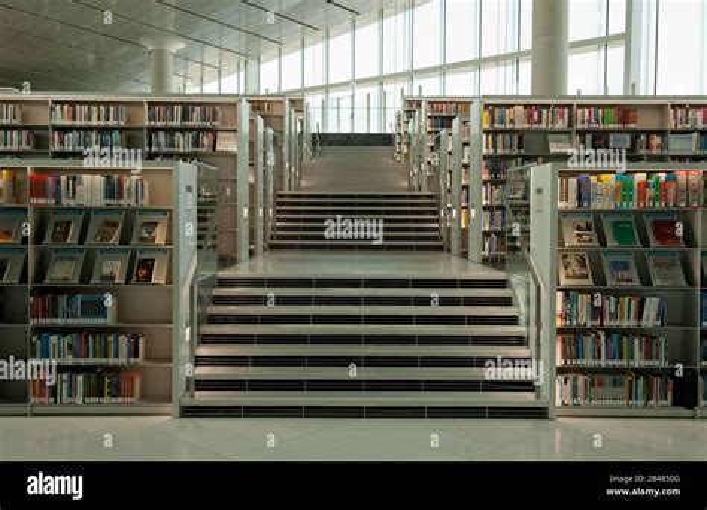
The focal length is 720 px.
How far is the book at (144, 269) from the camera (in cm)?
607.8
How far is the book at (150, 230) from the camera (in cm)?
614.8
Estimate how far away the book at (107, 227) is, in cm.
614.1
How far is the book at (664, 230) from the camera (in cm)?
614.1
